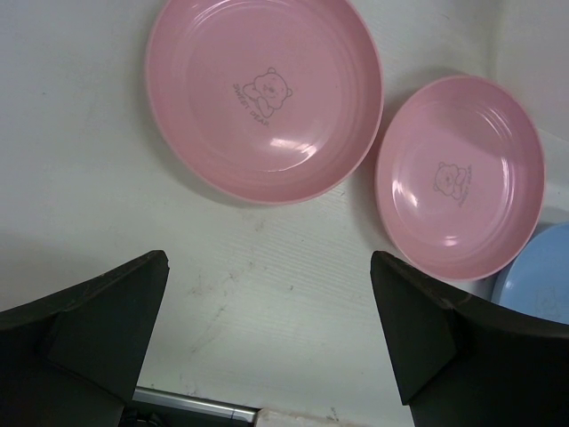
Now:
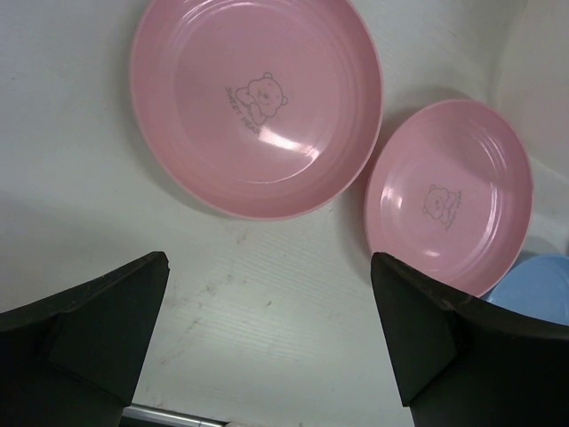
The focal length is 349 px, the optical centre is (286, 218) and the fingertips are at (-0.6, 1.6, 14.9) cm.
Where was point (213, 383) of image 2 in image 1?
[244, 370]
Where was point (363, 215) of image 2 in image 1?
[375, 196]
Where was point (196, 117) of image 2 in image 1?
[208, 114]
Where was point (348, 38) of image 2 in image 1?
[344, 30]
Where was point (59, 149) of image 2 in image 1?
[84, 154]
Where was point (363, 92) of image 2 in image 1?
[362, 78]
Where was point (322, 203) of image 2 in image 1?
[331, 186]
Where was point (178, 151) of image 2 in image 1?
[193, 146]
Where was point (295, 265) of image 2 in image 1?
[313, 249]
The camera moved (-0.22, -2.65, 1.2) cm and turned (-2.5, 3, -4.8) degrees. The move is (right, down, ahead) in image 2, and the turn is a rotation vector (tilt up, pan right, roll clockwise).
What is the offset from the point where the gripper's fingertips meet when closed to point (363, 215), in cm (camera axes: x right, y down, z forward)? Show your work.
Match in image 1: (375, 196)
Lens distortion: small
Without the rotation = (375, 196) rotated by (2.5, -3, 4.8) degrees = (358, 188)
Disparity in y = 188 - 215 = -27 px
Pixels from centre = 188 - 218 = -30 px
Depth = (focal length × move down - pixels from centre × move ahead) / disparity = (349 × (-2.65) - (-30) × 1.2) / (-27) = (-924.85 - (-36)) / (-27) = -888.85 / (-27) = 32.9 cm
Right of the camera = (x - centre x) × depth / focal length = (363 - 286) × 32.9 / 349 = 7.3 cm
Down from the camera = (y - centre y) × depth / focal length = (215 - 218) × 32.9 / 349 = -0.3 cm
Offset = (right, down, depth) - fingertips = (7.3, -0.3, 32.9) - (-0.6, 1.6, 14.9) = (7.9, -1.9, 18.0) cm
If I closed now, would that point be between the fingertips? no
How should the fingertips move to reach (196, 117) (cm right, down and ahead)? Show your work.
Match in image 1: (208, 114)
Lens distortion: small
Without the rotation = (208, 114) rotated by (2.5, -3, 4.8) degrees = (197, 89)
Disparity in y = 89 - 117 = -28 px
Pixels from centre = 89 - 218 = -129 px
Depth = (focal length × move down - pixels from centre × move ahead) / disparity = (349 × (-2.65) - (-129) × 1.2) / (-28) = (-924.85 - (-154.8)) / (-28) = -770.05 / (-28) = 27.5 cm
Right of the camera = (x - centre x) × depth / focal length = (196 - 286) × 27.5 / 349 = -7.1 cm
Down from the camera = (y - centre y) × depth / focal length = (117 - 218) × 27.5 / 349 = -8.0 cm
Offset = (right, down, depth) - fingertips = (-7.1, -8.0, 27.5) - (-0.6, 1.6, 14.9) = (-6.5, -9.6, 12.6) cm
If I closed now, would that point be between the fingertips? no
